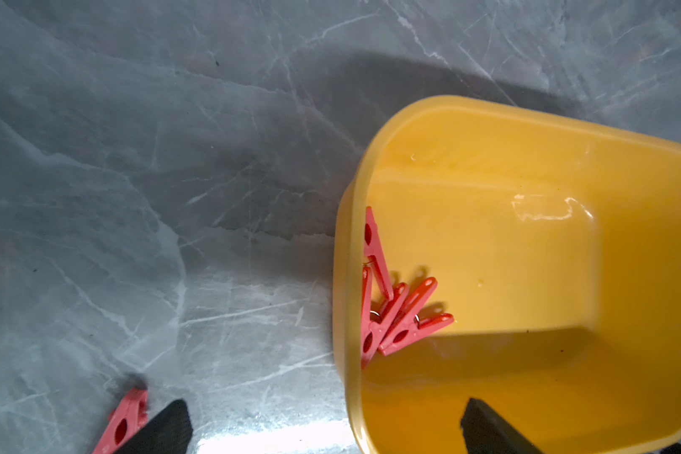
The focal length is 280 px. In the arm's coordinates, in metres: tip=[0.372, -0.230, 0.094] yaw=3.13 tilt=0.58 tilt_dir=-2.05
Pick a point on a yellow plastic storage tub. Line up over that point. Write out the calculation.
Yellow plastic storage tub: pixel (557, 218)
Going straight down, the gripper lands at: (296, 349)
Offset right in the picture: about 0.202 m
Offset up in the picture: about 0.080 m
Picture right, in the arm's axes = (cos(yaw), sin(yaw)) = (cos(3.13), sin(3.13)) = (-1.000, 0.012)
Picture up, in the arm's axes = (-sin(yaw), cos(yaw)) = (-0.012, -1.000)
Move = offset right * picture right + offset up * picture up = 0.202 * (-1.000, 0.012) + 0.080 * (-0.012, -1.000) = (-0.203, -0.078) m
Target = tip + move = (0.372, -0.230) + (-0.203, -0.078) = (0.169, -0.308) m
Distance to move = sqrt((-0.203)^2 + (-0.078)^2) = 0.217 m
Lined up to begin with (within 0.02 m)? 0.217 >= 0.02, so no
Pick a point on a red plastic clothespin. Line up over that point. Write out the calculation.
Red plastic clothespin: pixel (374, 328)
Going straight down, the gripper lands at: (296, 349)
Offset right in the picture: about 0.044 m
Offset up in the picture: about 0.012 m
Picture right, in the arm's axes = (cos(yaw), sin(yaw)) = (cos(3.13), sin(3.13)) = (-1.000, 0.012)
Picture up, in the arm's axes = (-sin(yaw), cos(yaw)) = (-0.012, -1.000)
Move = offset right * picture right + offset up * picture up = 0.044 * (-1.000, 0.012) + 0.012 * (-0.012, -1.000) = (-0.044, -0.011) m
Target = tip + move = (0.372, -0.230) + (-0.044, -0.011) = (0.328, -0.241) m
Distance to move = sqrt((-0.044)^2 + (-0.011)^2) = 0.045 m
Lined up to begin with (within 0.02 m)? 0.045 >= 0.02, so no
